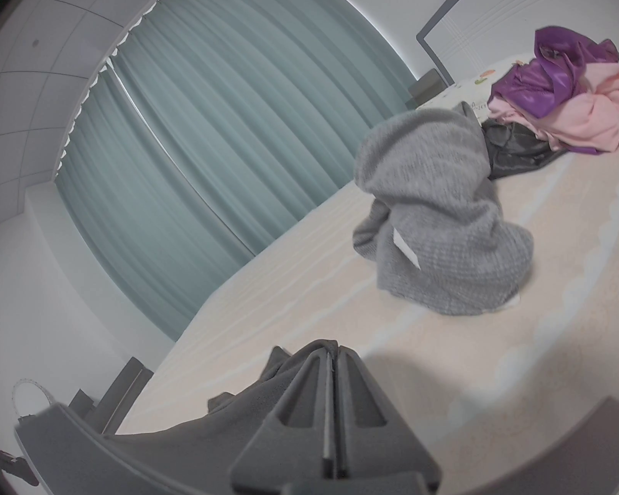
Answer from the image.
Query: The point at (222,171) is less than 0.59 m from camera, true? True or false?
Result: false
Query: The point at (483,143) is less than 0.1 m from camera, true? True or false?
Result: false
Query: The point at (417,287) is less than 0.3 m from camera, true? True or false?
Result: true
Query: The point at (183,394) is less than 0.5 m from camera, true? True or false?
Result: true
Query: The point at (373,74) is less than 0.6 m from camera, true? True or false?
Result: false
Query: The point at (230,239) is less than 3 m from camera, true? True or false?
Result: true
